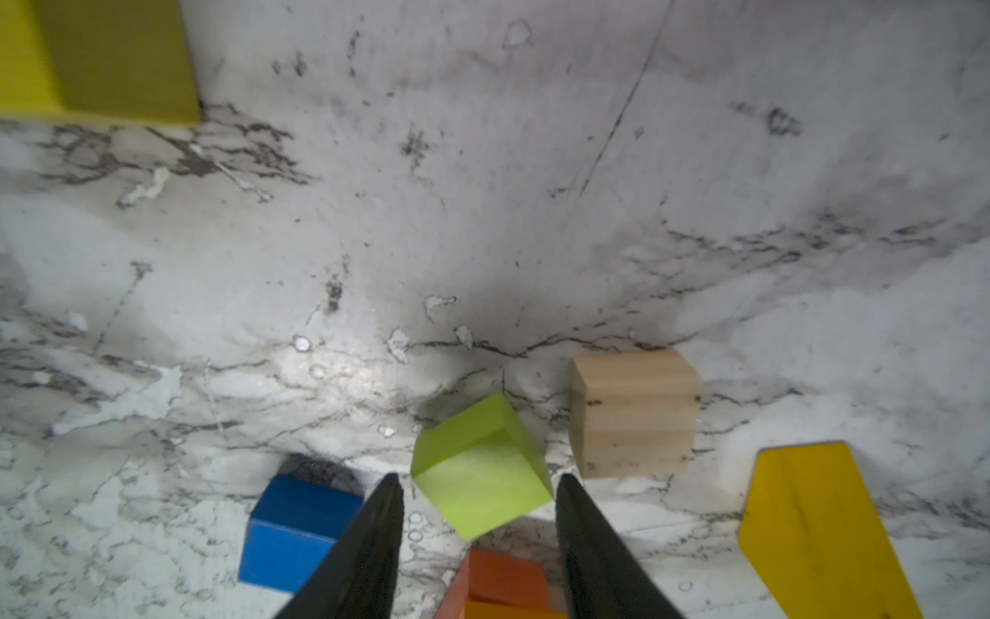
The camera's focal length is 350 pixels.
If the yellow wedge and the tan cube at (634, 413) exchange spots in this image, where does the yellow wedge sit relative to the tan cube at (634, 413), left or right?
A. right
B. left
B. left
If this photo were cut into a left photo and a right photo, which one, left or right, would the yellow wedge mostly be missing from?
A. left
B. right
A. left
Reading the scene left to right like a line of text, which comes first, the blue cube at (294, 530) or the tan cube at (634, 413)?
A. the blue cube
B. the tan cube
A. the blue cube
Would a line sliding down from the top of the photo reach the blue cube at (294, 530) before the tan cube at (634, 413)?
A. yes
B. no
B. no
